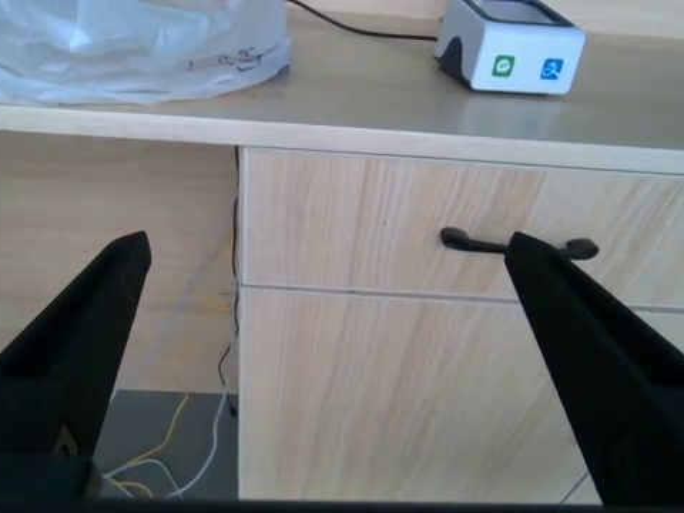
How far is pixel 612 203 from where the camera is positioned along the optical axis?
0.371 m

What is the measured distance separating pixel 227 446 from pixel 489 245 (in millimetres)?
929

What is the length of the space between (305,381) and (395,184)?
0.247 metres

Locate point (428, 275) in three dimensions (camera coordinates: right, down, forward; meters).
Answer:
(0.071, 0.017, 0.406)

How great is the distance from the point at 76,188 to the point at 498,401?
78.8 cm

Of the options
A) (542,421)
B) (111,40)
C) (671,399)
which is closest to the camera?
(671,399)

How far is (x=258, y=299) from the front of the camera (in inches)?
16.30

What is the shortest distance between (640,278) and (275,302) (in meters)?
0.318

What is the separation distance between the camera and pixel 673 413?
3.08 inches

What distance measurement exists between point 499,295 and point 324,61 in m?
0.262

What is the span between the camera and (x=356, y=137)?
317 millimetres

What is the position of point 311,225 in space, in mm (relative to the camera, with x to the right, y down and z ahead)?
(-26, -23, 365)

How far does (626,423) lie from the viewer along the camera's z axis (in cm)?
8.7

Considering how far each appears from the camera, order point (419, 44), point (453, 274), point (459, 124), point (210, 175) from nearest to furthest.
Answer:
point (459, 124) < point (453, 274) < point (419, 44) < point (210, 175)

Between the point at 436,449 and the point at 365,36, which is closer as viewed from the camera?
the point at 365,36

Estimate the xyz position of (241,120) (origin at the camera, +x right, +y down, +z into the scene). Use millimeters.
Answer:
(-69, -91, 309)

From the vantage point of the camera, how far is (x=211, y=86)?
0.337 meters

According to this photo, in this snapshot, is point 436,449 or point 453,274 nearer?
point 453,274

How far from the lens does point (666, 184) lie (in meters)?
0.365

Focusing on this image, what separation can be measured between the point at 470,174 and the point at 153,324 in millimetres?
900

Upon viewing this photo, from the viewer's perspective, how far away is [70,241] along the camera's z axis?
2.930 feet

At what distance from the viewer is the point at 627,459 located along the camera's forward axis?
3.40 inches

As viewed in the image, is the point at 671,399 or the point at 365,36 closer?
the point at 671,399
